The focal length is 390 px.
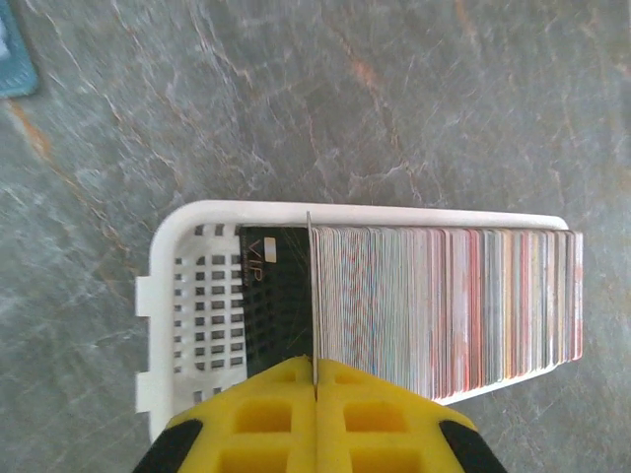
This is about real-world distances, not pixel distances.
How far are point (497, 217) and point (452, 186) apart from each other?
5.1 centimetres

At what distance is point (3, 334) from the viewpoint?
0.150 metres

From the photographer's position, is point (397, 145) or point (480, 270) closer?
point (480, 270)

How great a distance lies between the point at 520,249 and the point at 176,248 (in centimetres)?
18.1

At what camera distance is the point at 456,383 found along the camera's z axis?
0.639 feet

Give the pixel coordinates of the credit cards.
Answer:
[444,305]

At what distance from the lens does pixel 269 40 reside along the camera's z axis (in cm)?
19.9

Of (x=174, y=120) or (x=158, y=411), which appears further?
(x=174, y=120)

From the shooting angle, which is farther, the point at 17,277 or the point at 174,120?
the point at 174,120

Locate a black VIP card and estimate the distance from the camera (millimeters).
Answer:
[271, 296], 167 millimeters

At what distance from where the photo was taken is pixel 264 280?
170mm

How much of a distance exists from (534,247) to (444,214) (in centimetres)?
6.7

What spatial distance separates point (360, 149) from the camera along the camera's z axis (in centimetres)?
22.9

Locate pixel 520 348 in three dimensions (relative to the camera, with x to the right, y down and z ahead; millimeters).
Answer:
(115, 66, 219)

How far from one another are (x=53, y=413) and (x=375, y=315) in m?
0.141

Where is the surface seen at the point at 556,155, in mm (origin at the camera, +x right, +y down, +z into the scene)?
(203, -67, 327)

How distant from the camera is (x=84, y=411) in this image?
165 mm

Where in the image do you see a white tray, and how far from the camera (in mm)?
[355, 210], 173 mm

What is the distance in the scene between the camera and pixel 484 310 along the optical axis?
0.202 metres

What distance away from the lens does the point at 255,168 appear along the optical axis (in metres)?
0.198
